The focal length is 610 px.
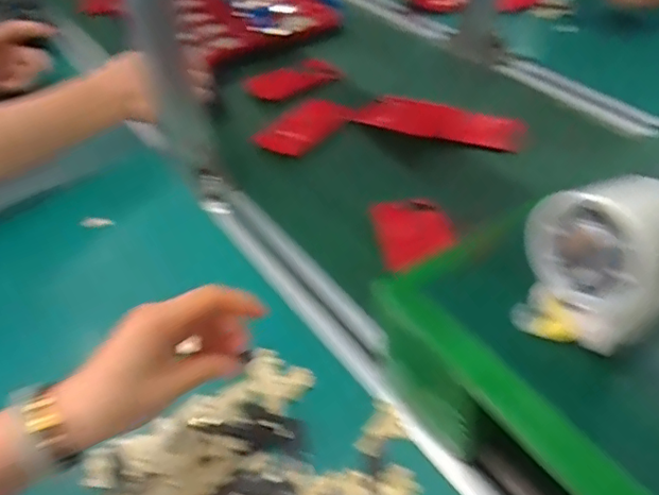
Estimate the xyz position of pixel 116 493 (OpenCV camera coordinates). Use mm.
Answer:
(-150, 173, 432)

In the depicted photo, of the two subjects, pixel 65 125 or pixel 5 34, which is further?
pixel 5 34

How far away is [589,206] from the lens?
1.018ft

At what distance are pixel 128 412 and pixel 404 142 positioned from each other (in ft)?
1.513

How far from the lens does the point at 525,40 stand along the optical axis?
876 millimetres

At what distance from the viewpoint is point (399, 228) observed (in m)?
0.616

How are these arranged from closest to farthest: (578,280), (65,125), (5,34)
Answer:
1. (578,280)
2. (65,125)
3. (5,34)

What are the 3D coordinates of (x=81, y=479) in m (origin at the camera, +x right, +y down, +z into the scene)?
(-0.178, 0.167, 0.442)

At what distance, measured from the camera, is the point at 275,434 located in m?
0.448

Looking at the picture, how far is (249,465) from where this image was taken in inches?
16.94

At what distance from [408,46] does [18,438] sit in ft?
2.122

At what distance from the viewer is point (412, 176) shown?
735mm

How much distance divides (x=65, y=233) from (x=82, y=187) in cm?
7.7

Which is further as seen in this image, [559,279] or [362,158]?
[362,158]

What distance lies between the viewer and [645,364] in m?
0.344

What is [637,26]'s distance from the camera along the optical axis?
842mm

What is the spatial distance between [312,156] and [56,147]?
11.63 inches

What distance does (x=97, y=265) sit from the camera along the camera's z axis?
0.867 metres

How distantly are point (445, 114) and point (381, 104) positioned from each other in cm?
7.7

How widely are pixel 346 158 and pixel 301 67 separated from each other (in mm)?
202

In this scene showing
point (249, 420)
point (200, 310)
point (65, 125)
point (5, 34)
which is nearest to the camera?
point (200, 310)

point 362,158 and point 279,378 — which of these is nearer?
point 279,378

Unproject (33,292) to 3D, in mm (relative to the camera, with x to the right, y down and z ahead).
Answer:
(-412, 63, 856)
